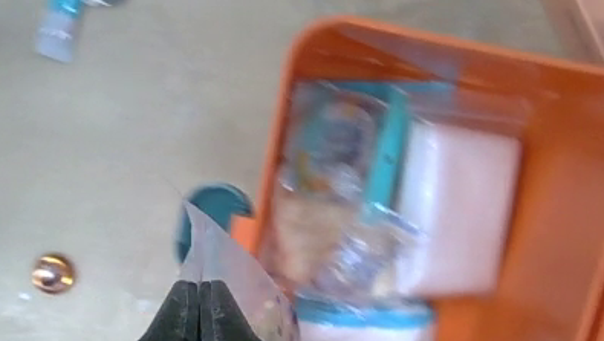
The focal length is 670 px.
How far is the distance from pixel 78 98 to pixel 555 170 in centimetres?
28.5

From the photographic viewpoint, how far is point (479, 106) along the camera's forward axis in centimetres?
40.7

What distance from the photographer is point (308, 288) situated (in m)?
0.398

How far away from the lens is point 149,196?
0.422 meters

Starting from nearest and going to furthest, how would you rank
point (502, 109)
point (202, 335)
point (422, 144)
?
point (202, 335), point (422, 144), point (502, 109)

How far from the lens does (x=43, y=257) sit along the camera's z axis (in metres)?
0.420

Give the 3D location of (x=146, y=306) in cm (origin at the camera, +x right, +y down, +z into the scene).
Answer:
(-10.4, 9.0, 42.7)

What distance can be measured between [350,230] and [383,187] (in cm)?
3.0

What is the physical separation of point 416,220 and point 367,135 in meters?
0.057

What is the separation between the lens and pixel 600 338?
31.6cm

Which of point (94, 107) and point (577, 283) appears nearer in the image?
point (577, 283)

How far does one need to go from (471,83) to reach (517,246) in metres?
0.098

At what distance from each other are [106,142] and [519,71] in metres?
0.244

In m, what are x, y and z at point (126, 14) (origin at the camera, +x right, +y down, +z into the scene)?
(-0.111, -0.098, 0.415)

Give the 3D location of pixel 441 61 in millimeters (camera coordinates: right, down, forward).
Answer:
(67, -53, 349)

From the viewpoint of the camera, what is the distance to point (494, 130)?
0.406 metres

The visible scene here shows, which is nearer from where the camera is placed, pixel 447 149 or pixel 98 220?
pixel 447 149

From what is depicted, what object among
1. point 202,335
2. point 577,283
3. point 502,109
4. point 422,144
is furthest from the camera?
point 502,109

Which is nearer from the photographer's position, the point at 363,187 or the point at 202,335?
the point at 202,335

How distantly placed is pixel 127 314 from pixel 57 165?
10.9cm

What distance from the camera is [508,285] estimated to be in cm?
40.3

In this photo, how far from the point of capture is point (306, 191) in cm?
39.7

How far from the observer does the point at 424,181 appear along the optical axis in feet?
1.231
